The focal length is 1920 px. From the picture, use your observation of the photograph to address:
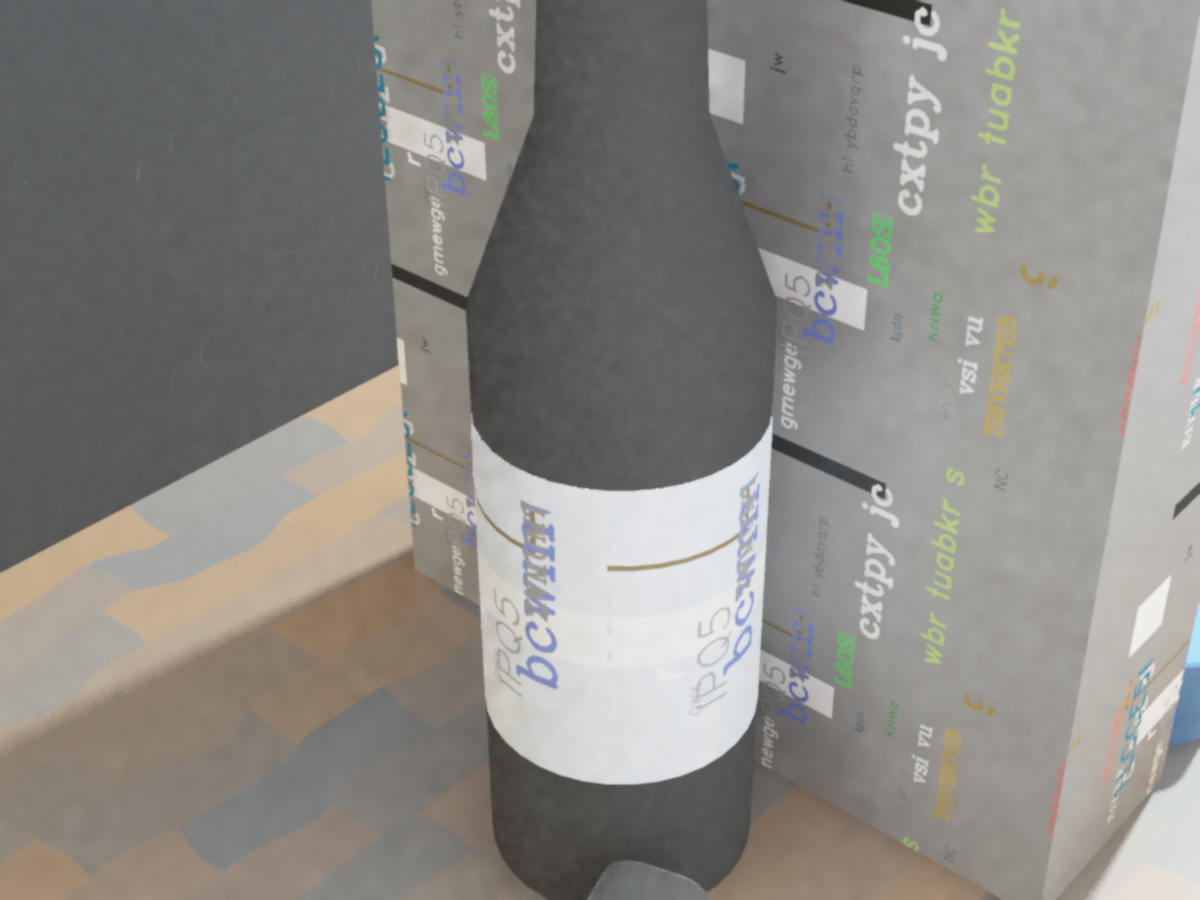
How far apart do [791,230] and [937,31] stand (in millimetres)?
57

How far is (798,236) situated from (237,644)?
0.203 m

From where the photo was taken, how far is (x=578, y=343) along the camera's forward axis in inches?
13.57

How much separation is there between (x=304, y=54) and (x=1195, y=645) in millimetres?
284

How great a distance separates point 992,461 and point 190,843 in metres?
0.204

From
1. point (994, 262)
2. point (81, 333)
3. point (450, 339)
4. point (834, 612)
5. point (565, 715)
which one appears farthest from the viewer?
point (81, 333)

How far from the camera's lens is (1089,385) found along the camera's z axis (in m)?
0.349

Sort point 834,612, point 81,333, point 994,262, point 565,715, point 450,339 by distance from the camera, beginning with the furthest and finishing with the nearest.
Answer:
1. point 81,333
2. point 450,339
3. point 834,612
4. point 565,715
5. point 994,262

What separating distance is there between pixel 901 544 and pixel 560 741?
3.21 inches

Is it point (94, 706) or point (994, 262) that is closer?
point (994, 262)

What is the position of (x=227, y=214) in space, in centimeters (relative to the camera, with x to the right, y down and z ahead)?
(-10.4, -6.6, 53.7)

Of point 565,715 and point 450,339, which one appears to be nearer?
point 565,715

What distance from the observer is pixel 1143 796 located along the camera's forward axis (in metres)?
0.450

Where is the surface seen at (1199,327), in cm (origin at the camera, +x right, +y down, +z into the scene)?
(11.2, -2.3, 35.8)

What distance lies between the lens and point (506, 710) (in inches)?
15.98

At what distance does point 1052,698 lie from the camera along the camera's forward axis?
389 millimetres

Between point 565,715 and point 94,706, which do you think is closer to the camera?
point 565,715

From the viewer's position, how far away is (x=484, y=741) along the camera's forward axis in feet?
1.542

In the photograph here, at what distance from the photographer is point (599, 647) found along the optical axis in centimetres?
38.0

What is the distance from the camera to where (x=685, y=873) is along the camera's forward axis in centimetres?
42.1

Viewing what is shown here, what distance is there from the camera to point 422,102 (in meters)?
0.438

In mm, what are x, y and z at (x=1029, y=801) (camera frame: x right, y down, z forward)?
(91, 74, 407)

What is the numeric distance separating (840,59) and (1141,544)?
113mm
